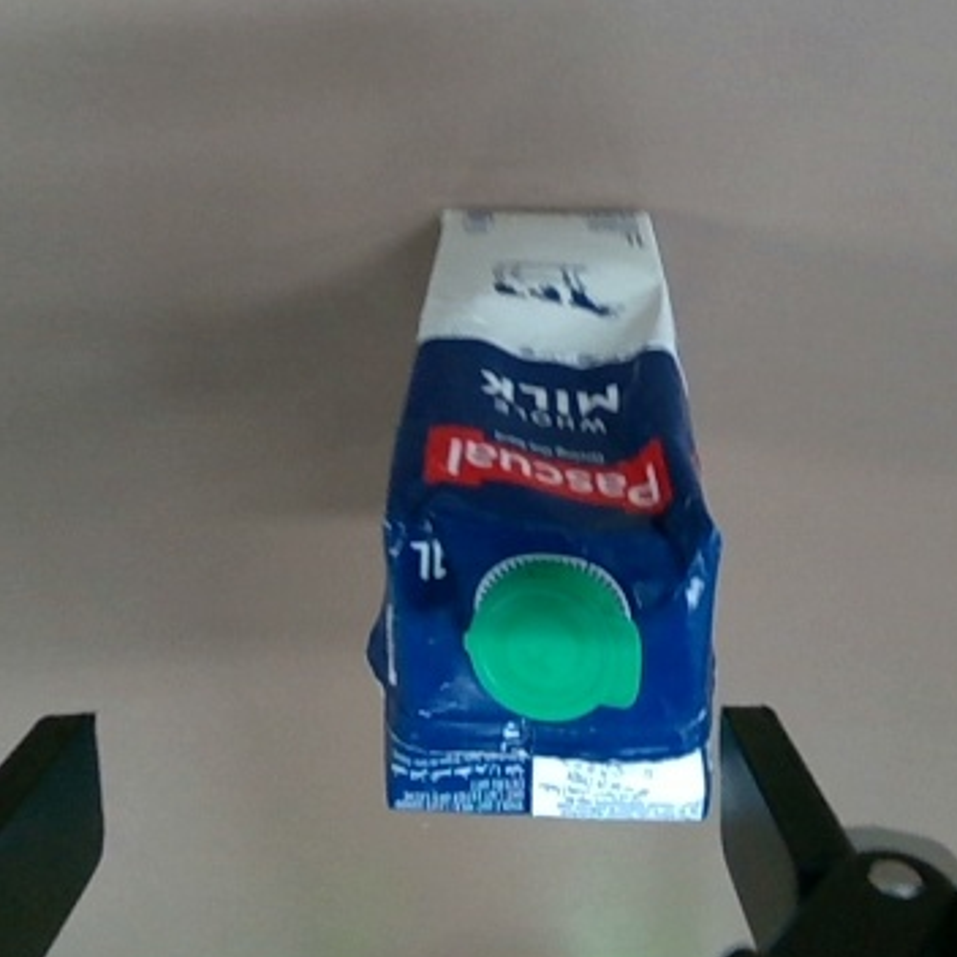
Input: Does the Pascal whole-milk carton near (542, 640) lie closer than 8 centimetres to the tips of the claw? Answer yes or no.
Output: yes
